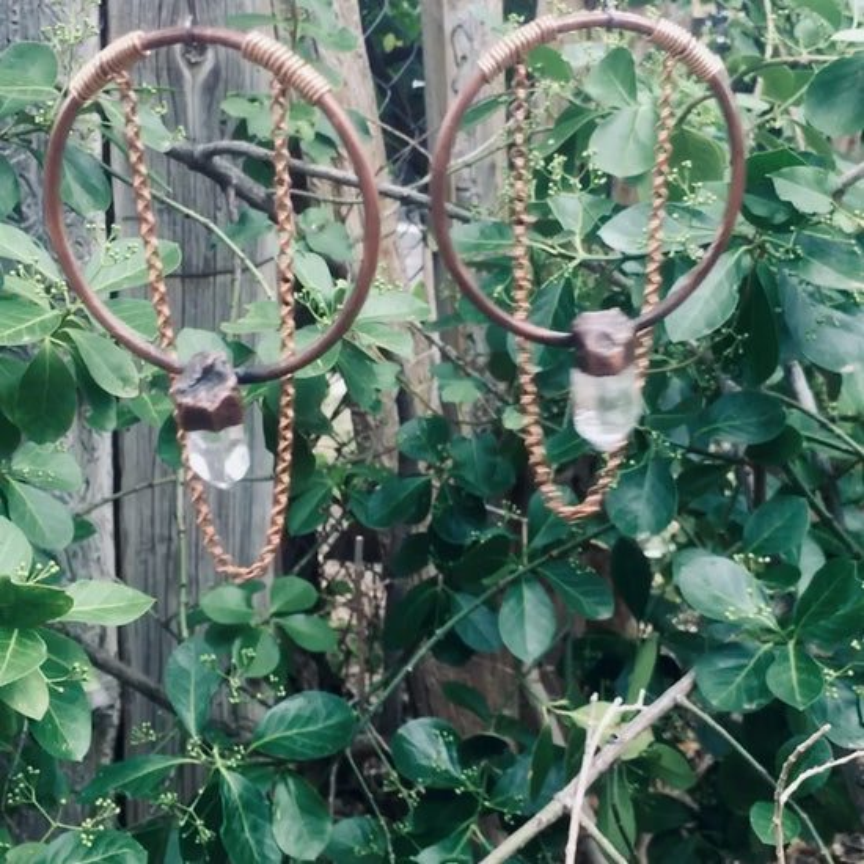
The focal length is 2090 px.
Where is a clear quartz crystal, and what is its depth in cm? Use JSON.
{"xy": [605, 406], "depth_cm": 34.6}
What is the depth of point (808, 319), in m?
0.455
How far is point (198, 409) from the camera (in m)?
0.339
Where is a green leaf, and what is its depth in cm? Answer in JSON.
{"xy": [132, 776], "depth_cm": 46.8}
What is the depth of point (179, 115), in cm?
56.9
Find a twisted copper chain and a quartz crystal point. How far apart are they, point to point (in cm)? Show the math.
Twisted copper chain: at (168, 327), depth ≈ 35.9 cm
Quartz crystal point: at (605, 379), depth ≈ 34.4 cm
Offset across the image ≈ 7.4 cm
Depth offset = 35.9 − 34.4 = 1.5 cm
Distance = √(offset across the image² + depth offset²) = √(7.4² + 1.5²) = 7.6 cm
